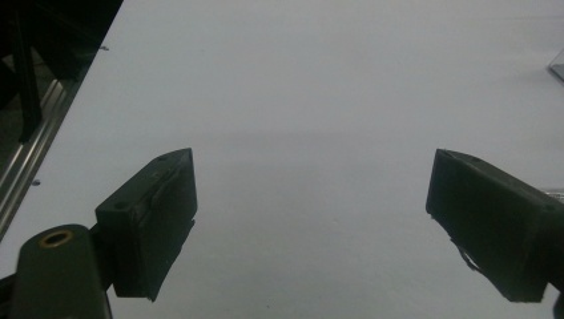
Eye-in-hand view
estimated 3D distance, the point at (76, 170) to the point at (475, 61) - 0.29 m
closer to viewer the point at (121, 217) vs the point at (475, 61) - The point at (121, 217)
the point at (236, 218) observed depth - 0.15 m
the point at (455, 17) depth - 0.27 m
